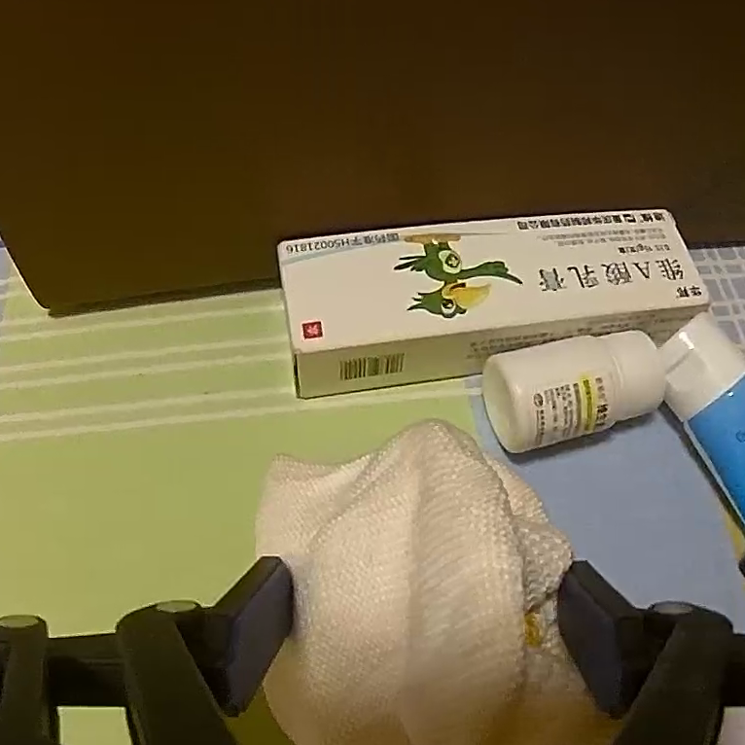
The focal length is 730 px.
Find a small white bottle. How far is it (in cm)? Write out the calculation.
Location: (568, 391)
Opposite edges: (487, 409), (665, 368)
Apparent span = √((665 - 487)² + (409 - 368)²) = 183 px
Real span ≈ 5.2 cm
Depth = focal length × real span / apparent span = 730 × 5.2 / 183 = 20.7 cm
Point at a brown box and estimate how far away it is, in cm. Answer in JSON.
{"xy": [466, 104], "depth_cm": 17.0}
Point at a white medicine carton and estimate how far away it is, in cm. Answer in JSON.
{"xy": [485, 308], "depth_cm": 19.8}
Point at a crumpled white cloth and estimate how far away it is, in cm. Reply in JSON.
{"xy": [407, 522], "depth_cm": 14.2}
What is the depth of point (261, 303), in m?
0.220
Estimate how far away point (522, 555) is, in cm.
14.3
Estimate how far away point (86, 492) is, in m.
0.187
